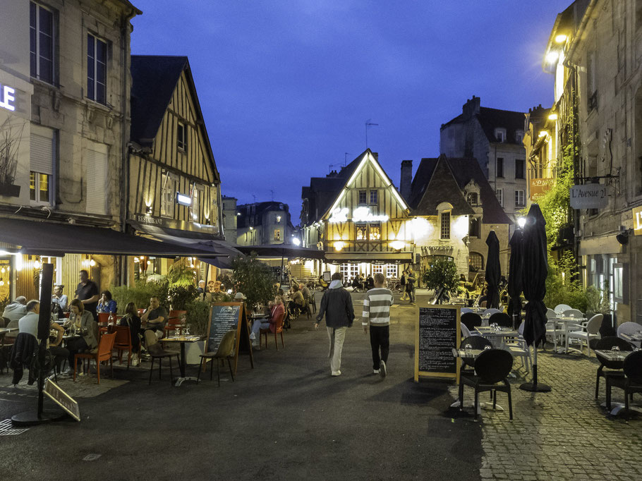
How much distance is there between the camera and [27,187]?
11641 millimetres

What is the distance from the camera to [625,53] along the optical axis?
11242 millimetres

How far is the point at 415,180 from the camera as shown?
129 feet

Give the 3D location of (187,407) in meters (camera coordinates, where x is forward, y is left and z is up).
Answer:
(6.72, 1.70, -2.12)

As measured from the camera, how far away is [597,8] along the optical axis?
42.8 ft

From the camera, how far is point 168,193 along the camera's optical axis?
18594 mm

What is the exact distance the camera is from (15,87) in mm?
10961

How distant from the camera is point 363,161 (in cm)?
3375

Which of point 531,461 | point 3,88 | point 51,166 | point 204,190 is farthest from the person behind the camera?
point 204,190

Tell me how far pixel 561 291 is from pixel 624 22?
250 inches

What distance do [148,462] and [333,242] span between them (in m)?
30.3

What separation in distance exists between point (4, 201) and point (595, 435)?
11403 millimetres

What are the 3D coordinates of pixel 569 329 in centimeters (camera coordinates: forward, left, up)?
(1084, -509, -183)

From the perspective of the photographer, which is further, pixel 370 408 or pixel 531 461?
pixel 370 408

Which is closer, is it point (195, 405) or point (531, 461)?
point (531, 461)

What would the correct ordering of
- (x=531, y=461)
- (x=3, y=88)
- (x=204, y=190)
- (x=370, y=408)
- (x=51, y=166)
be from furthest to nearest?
(x=204, y=190) → (x=51, y=166) → (x=3, y=88) → (x=370, y=408) → (x=531, y=461)

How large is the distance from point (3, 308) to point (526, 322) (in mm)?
10394

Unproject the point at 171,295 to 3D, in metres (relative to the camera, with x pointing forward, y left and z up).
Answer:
(12.15, 3.42, -1.27)

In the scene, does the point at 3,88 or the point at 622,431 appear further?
the point at 3,88

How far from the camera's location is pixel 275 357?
10352 mm

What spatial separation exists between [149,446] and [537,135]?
21.2 metres

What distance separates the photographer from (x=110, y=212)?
14.8m

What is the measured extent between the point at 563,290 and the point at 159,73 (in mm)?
15049
